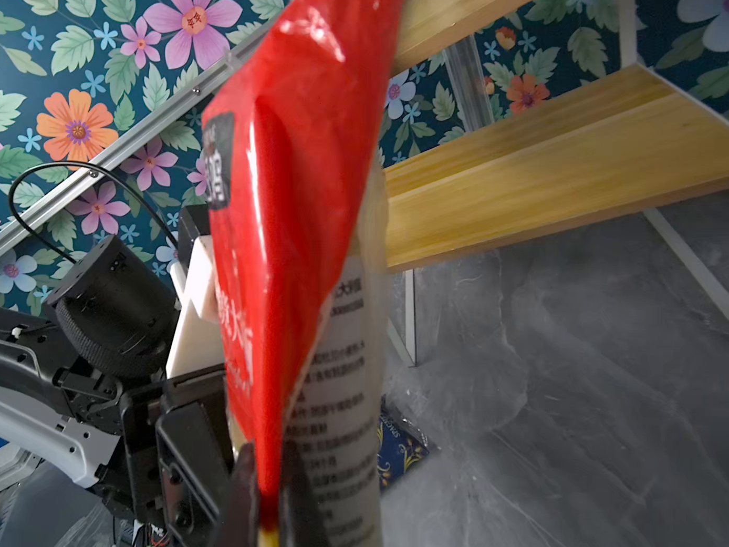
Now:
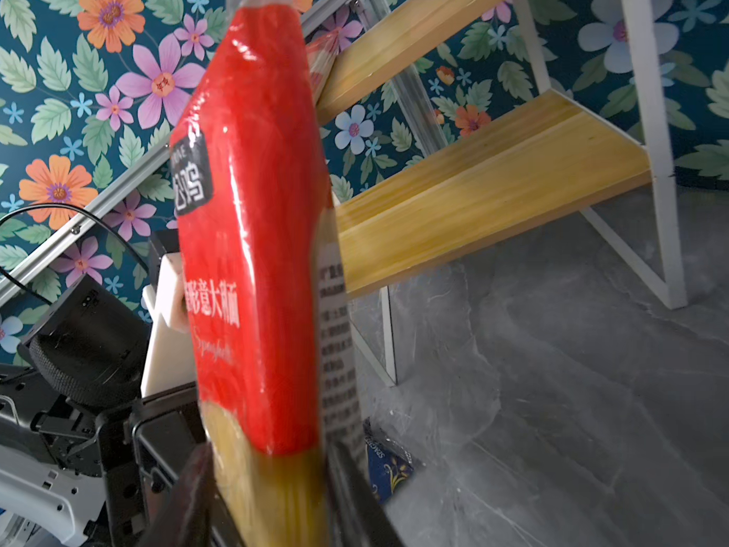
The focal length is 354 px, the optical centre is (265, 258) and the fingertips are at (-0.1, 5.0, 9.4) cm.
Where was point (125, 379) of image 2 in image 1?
[150, 348]
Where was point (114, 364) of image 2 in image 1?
[140, 332]
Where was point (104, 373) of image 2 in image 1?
[130, 340]
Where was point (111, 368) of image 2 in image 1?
[137, 335]
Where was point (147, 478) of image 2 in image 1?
[166, 470]
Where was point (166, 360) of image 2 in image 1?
[193, 345]
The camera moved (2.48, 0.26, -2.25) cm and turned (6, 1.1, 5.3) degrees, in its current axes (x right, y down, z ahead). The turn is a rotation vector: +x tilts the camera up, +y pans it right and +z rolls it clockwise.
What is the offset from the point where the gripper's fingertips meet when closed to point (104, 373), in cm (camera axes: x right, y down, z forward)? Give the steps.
In image 1: (130, 340)
Lens distortion: small
With the camera's turn undone = (130, 340) rotated by (-6, -1.1, -5.3) degrees = (128, 394)
Disparity in x = 128 - 104 = 24 px
Pixels from centre = 128 - 265 = -137 px
Depth = (focal length * move right - pixels from centre * move ahead) / disparity = (354 * 2.48 - (-137) * (-2.25)) / 24 = (877.92 - 308.25) / 24 = 569.67 / 24 = 23.7 cm
Right of the camera ~ -10.9 cm
Down from the camera ~ 7.3 cm
From the fingertips = (right, down, depth) - fingertips = (-10.9, 7.3, 23.7) - (-0.1, 5.0, 9.4) = (-10.8, 2.3, 14.3) cm
Would the fingertips close on that exact spot? no
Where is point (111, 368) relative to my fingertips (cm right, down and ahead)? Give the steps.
In image 1: (137, 335)
Lens distortion: small
With the camera's turn undone = (137, 335) rotated by (-6, -1.1, -5.3) degrees = (135, 388)
Disparity in x = 135 - 111 = 24 px
Pixels from centre = 135 - 265 = -130 px
Depth = (focal length * move right - pixels from centre * move ahead) / disparity = (354 * 2.48 - (-130) * (-2.25)) / 24 = (877.92 - 292.5) / 24 = 585.42 / 24 = 24.4 cm
Right of the camera ~ -10.7 cm
Down from the camera ~ 7.1 cm
From the fingertips = (right, down, depth) - fingertips = (-10.7, 7.1, 24.4) - (-0.1, 5.0, 9.4) = (-10.6, 2.1, 15.0) cm
Would the fingertips close on that exact spot? no
